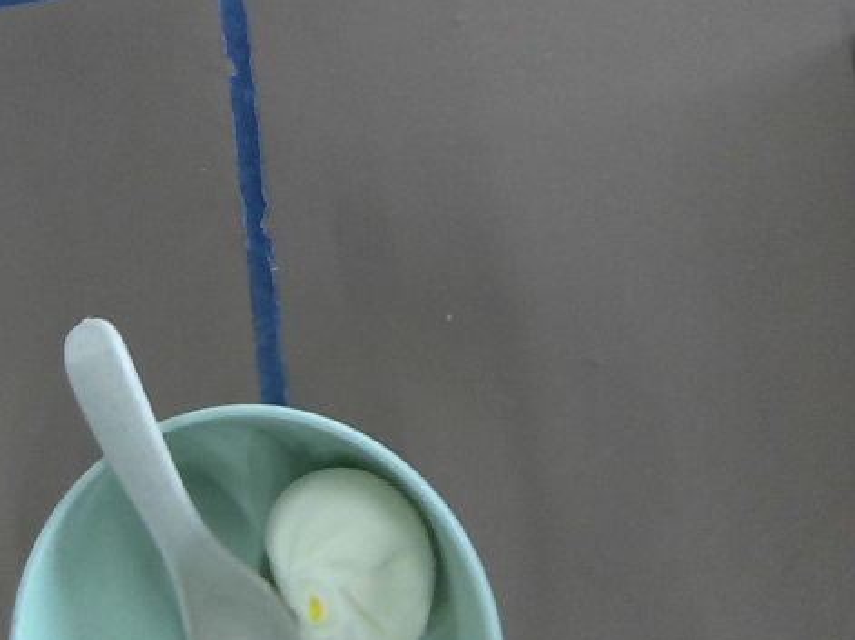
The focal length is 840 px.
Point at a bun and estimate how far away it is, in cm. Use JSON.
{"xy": [351, 566], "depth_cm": 24.8}
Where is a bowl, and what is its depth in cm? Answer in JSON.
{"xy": [49, 577], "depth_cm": 24.8}
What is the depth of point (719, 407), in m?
0.274
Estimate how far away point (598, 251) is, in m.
0.285
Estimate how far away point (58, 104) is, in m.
0.318
